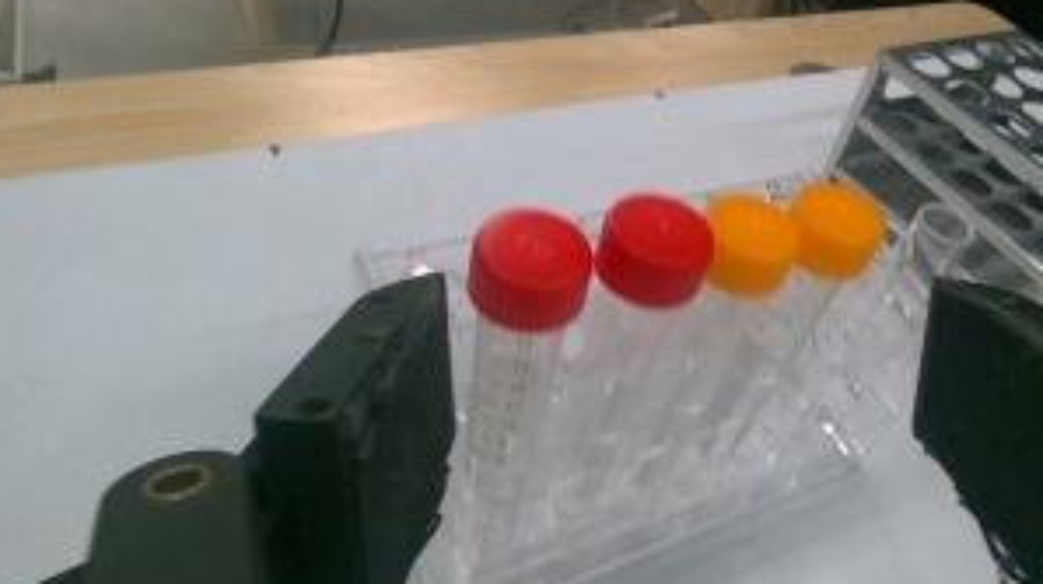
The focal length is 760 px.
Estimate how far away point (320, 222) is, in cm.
30.5
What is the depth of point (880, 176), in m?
0.360
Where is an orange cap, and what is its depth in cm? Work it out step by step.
Pixel: (754, 236)
Opposite edges: (752, 197), (752, 295)
Apparent size = 295 − 197 = 98 px
Actual size ≈ 2.0 cm
Depth = focal length × actual size ÷ apparent size = 760 × 2.0 ÷ 98 = 15.5 cm
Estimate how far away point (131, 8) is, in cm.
165.7
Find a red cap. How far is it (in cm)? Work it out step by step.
Pixel: (530, 253)
Opposite edges: (470, 271), (589, 271)
Apparent size = 589 − 470 = 119 px
Actual size ≈ 2.0 cm
Depth = focal length × actual size ÷ apparent size = 760 × 2.0 ÷ 119 = 12.8 cm
